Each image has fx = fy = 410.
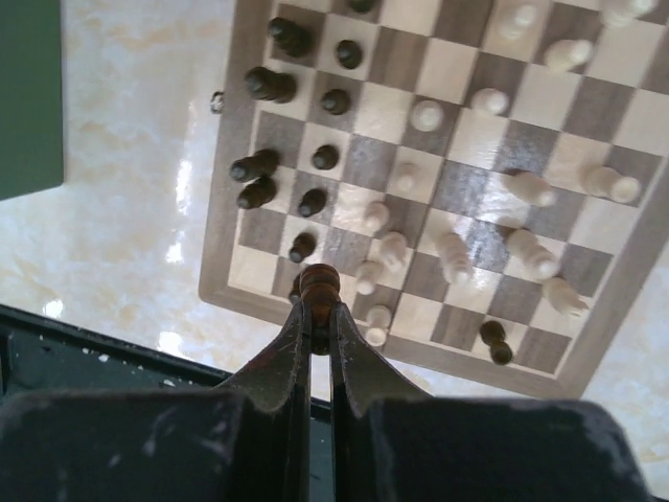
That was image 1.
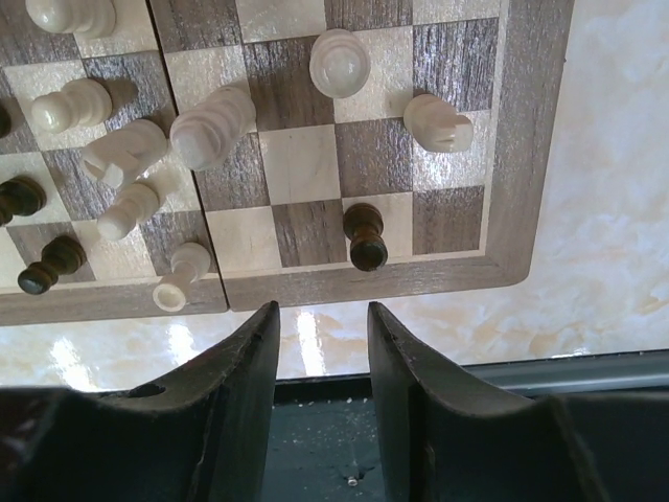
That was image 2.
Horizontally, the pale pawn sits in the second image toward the left.
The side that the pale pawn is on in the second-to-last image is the right.
